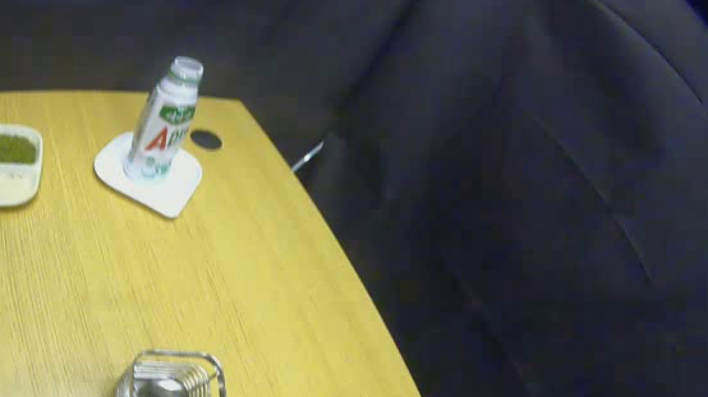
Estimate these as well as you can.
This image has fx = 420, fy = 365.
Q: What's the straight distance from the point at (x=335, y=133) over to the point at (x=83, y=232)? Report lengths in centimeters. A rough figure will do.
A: approx 73 centimeters
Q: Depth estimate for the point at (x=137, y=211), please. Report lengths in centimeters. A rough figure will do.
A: Around 49 centimeters.
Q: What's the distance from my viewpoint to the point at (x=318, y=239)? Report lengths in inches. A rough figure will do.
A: 27 inches from the camera.
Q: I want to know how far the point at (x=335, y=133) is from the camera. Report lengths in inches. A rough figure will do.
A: I'd estimate 42 inches.
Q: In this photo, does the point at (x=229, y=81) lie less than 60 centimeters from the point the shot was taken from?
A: No
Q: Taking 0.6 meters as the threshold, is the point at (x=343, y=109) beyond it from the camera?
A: Yes
